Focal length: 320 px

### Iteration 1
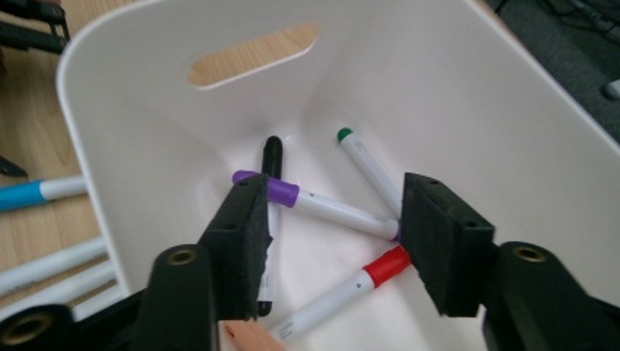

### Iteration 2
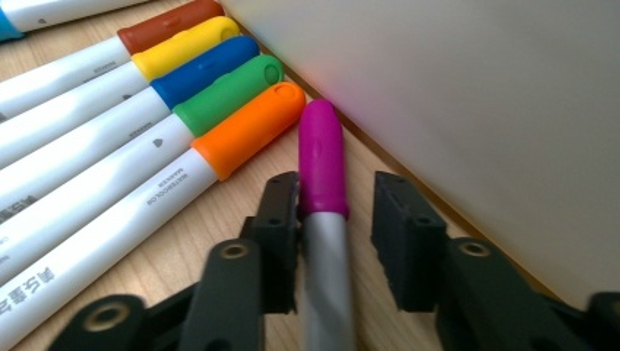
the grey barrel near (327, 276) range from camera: 0.079 metres
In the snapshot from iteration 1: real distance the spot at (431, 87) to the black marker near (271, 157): 0.125 metres
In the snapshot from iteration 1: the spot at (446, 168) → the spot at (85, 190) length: 0.262 metres
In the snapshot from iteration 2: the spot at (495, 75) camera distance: 0.060 metres
